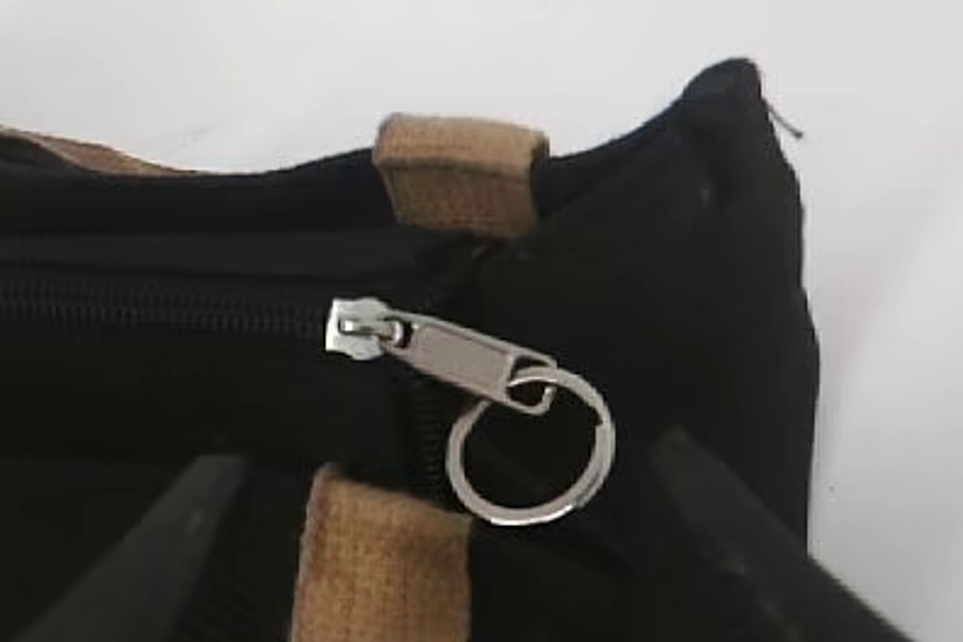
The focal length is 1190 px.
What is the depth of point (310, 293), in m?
0.173
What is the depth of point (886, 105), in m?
0.373
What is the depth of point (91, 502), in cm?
18.5
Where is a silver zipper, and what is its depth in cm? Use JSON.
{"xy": [487, 368], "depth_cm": 17.2}
